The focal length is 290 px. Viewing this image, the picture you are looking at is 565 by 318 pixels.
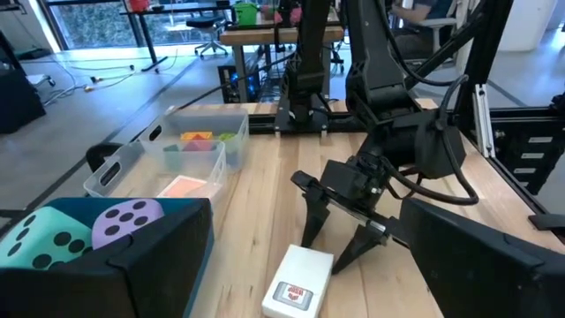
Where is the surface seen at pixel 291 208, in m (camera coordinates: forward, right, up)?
(0.471, 0.012, -0.077)

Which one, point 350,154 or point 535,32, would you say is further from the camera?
point 535,32

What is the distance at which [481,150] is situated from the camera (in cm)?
56.4

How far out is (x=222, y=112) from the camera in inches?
25.52

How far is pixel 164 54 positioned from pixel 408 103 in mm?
4728

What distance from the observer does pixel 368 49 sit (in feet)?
1.177

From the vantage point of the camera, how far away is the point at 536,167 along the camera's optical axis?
663 millimetres

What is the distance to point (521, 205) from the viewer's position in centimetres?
44.3

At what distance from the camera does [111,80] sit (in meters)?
3.799

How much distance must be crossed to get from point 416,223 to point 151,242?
8.2cm

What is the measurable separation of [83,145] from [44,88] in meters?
1.926

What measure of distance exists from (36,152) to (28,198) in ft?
2.301

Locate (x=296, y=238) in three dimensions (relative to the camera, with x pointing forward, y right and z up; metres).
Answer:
(0.419, 0.017, -0.112)

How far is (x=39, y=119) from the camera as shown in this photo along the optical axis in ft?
9.582

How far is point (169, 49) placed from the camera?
435.6 cm

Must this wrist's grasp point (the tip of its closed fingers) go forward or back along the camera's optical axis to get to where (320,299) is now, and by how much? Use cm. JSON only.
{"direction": "forward", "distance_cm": 21.8}

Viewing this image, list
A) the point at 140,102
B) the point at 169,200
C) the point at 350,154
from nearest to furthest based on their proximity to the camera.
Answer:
the point at 169,200, the point at 350,154, the point at 140,102

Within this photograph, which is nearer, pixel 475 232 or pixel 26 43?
pixel 475 232

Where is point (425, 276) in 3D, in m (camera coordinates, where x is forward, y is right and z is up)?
(0.092, 0.046, -0.037)

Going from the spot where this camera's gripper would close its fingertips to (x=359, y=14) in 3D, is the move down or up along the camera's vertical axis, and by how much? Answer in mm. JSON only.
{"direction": "up", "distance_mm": 201}

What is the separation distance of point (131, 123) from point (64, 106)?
3.795 ft

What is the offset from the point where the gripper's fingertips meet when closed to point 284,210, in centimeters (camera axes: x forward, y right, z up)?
(35.9, -1.0, -6.1)

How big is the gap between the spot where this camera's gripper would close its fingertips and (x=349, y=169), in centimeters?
22.2

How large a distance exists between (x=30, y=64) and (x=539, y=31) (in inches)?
280.86

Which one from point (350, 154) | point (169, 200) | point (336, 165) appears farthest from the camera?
point (350, 154)

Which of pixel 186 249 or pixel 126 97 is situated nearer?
pixel 186 249

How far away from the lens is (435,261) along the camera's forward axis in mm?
87
